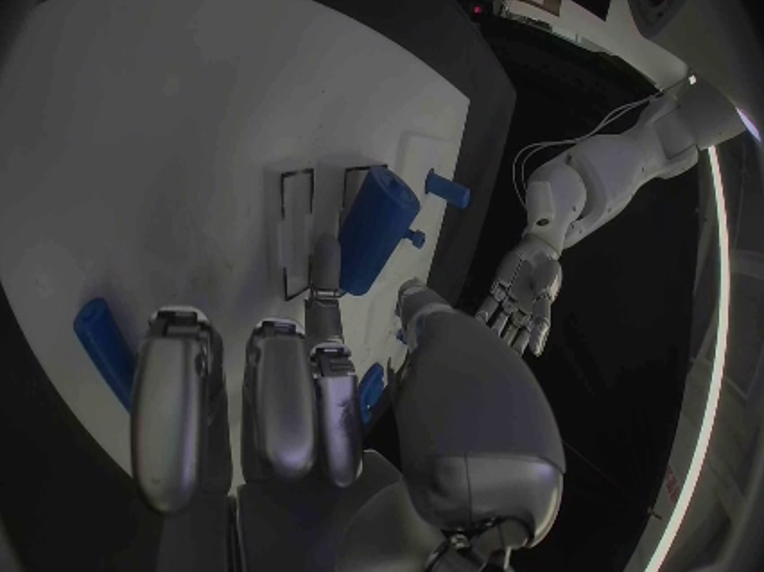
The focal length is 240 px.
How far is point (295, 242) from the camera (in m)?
0.12
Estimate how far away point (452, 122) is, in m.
0.21
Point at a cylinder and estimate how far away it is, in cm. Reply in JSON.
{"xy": [384, 207], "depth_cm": 12.0}
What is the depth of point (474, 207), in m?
0.42
